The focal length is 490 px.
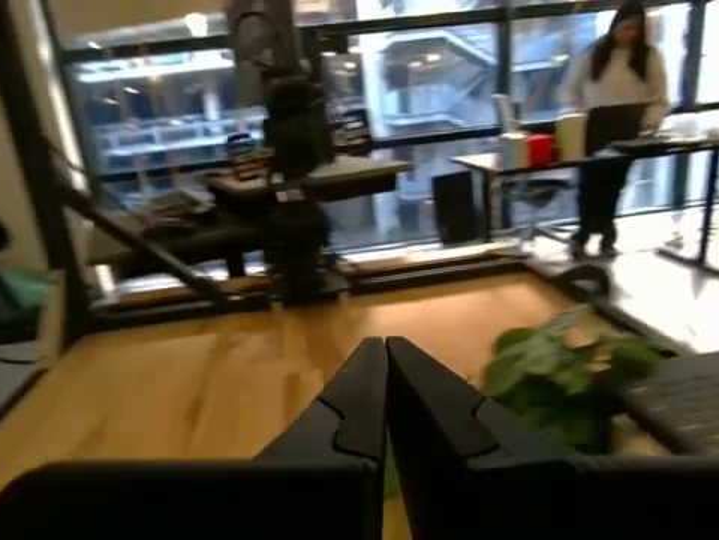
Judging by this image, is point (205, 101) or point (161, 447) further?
point (205, 101)

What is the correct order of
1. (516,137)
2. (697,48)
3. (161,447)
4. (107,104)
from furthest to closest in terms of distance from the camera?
1. (697,48)
2. (107,104)
3. (516,137)
4. (161,447)

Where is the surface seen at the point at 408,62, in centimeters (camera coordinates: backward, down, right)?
(-362.7, -154.9, 36.0)

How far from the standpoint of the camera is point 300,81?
59.0 centimetres

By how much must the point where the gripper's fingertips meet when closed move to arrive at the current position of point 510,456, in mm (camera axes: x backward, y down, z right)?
(52, 3, 10)

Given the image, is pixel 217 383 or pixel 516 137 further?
pixel 516 137

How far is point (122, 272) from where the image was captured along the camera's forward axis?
97.3 cm

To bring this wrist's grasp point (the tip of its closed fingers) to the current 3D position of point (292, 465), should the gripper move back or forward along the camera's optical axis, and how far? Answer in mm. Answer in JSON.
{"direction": "back", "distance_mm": 75}

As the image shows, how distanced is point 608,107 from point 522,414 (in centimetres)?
284.5

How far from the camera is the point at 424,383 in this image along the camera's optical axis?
0.264ft

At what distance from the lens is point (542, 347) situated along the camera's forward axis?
1.007 feet

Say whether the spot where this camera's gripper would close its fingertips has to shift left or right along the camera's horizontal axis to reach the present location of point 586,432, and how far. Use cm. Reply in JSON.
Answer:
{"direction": "right", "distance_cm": 11.1}

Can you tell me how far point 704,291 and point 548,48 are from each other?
6.895ft

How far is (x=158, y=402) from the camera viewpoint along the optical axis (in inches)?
21.11

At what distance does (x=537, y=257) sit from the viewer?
83.6 cm

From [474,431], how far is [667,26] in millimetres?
4705

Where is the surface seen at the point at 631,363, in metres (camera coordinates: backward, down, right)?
(-0.274, 0.052, 0.152)

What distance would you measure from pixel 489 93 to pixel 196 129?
7.289 feet

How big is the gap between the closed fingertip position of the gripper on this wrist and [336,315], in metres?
0.62

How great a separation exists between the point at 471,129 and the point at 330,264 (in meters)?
3.32

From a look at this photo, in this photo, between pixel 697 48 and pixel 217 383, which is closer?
pixel 217 383

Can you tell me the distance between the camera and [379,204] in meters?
3.85

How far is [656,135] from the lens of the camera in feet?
8.86

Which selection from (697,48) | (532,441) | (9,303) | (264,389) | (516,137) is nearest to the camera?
(532,441)

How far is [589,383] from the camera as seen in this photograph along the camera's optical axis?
0.27m

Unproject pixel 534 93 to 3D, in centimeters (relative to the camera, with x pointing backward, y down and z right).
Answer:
(-378.2, -136.2, 134.7)

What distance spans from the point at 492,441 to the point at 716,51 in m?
4.95
